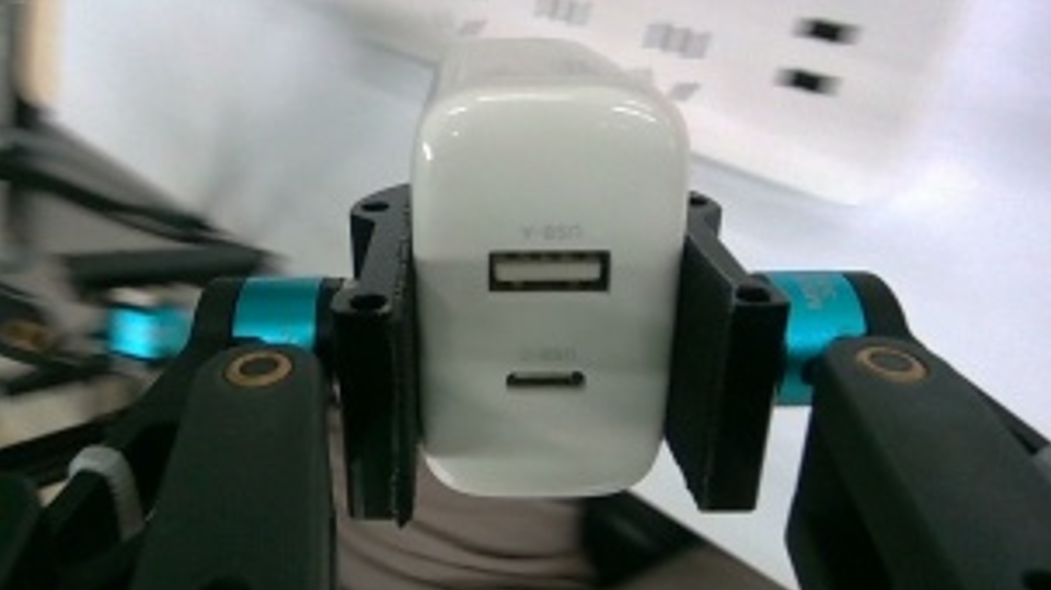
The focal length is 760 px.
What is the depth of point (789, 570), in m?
0.256
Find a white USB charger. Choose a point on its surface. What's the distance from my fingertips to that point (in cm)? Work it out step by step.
Where the fingertips would meet: at (513, 289), depth ≈ 11.2 cm
White USB charger: at (553, 144), depth ≈ 8.7 cm
Ahead = object depth - fingertip depth = 8.7 - 11.2 = -2.5 cm
Right of the fingertips ≈ 0.3 cm
Down from the fingertips ≈ -1.8 cm
Straight-line distance = √(ahead² + right² + down²) = √((-2.5)² + 0.3² + (-1.8)²) = 3.1 cm
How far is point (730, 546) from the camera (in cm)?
26.7
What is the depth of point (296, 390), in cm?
7.0
